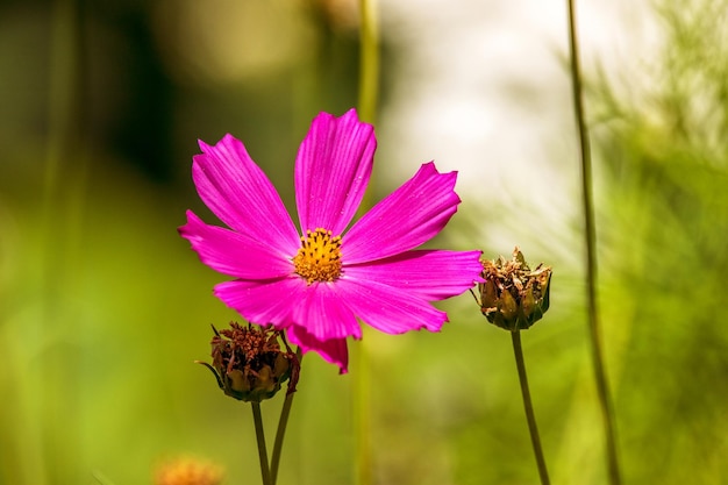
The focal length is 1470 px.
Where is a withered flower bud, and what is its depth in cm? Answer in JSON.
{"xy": [252, 362], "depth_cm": 34.3}
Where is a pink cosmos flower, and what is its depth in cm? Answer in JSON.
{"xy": [326, 247], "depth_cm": 36.5}
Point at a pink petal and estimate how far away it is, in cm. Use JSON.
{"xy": [423, 272], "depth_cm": 34.1}
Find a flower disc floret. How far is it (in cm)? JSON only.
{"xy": [319, 256], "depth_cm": 36.1}
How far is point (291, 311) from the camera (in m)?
0.32
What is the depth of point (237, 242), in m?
0.34
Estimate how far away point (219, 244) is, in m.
0.33
